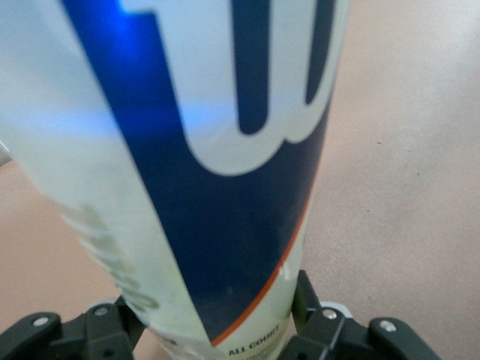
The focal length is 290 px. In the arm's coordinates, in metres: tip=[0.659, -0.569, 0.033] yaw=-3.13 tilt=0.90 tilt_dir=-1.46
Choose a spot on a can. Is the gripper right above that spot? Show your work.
Can: pixel (166, 119)
Going straight down, the gripper lands at: (232, 316)
Error right in the picture ≈ 0.016 m, ignoring height (the point only appears left of the landing spot because of the viewpoint)
Error up in the picture ≈ -0.035 m, ignoring height (the point only appears above the landing spot because of the viewpoint)
Picture right, in the arm's axes = (cos(yaw), sin(yaw)) = (cos(-3.13), sin(-3.13)) = (-1.000, -0.012)
Picture up, in the arm's axes = (-sin(yaw), cos(yaw)) = (0.012, -1.000)
Move = error right × picture right + error up × picture up = 0.016 × (-1.000, -0.012) + (-0.035) × (0.012, -1.000) = (-0.016, 0.035) m
New position = tip + move = (0.659, -0.569) + (-0.016, 0.035) = (0.643, -0.534) m
Length of the move = √((-0.016)² + 0.035²) = 0.038 m
Lined up (within 0.02 m)? 0.038 ≥ 0.02, so no
